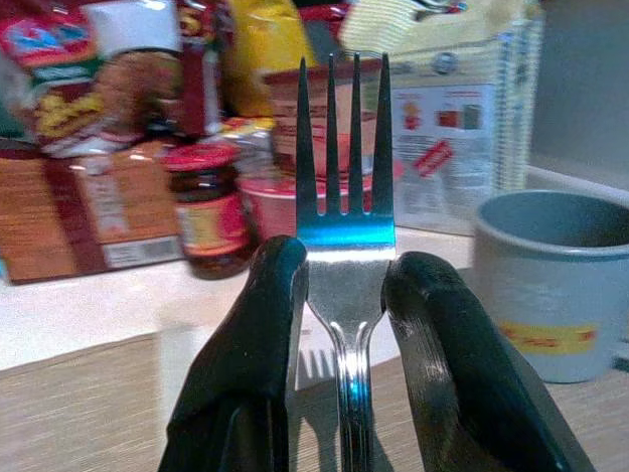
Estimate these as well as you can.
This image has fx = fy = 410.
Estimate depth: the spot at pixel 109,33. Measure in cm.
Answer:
Approximately 30.9 cm
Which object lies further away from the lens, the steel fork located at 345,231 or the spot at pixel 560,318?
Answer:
The spot at pixel 560,318
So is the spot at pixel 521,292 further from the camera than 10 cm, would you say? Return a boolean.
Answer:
True
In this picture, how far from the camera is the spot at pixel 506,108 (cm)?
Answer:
Approximately 31.4 cm
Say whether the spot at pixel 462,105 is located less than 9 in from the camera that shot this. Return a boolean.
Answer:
False
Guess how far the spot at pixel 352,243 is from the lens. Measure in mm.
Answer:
Approximately 117 mm
